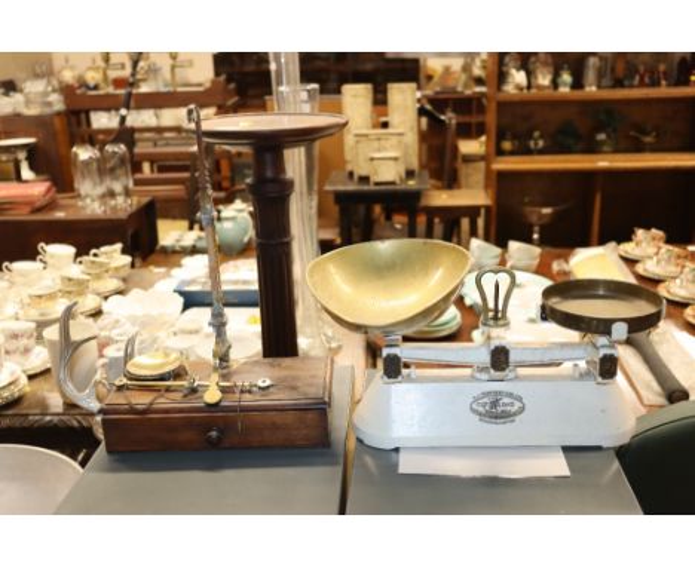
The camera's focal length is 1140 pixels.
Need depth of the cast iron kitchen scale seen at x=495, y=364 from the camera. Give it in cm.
It's roughly 181.6 centimetres from the lens.

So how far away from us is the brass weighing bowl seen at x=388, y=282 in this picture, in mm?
Its depth is about 1969 millimetres.

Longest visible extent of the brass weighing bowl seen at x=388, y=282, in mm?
I'd say 262 millimetres.

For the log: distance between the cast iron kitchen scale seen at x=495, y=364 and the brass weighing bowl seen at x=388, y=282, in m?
0.259 metres

